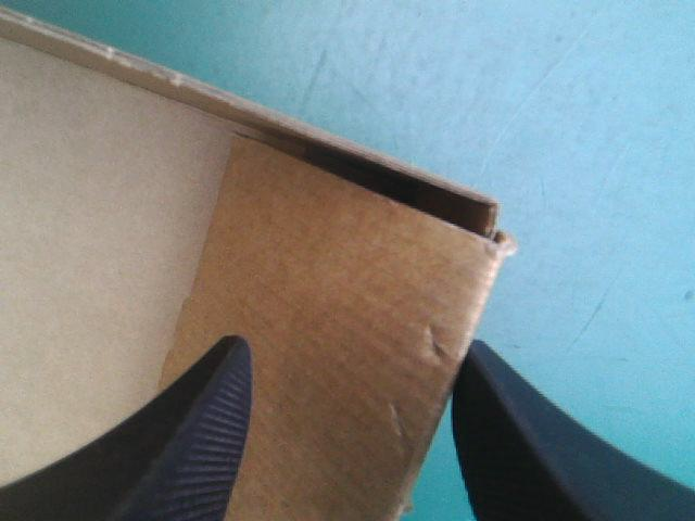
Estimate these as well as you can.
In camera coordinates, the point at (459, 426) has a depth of 11.4 centimeters.
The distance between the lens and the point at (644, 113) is 21.0 centimeters.
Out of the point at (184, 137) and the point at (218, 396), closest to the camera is the point at (218, 396).
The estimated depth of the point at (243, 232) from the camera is 17.7 centimeters.
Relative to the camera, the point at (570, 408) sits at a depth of 23.2 centimeters.
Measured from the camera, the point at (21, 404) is 22.1 centimeters away.
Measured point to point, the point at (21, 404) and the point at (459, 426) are 19.1 centimeters apart.
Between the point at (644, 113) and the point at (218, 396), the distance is 19.5 centimeters.
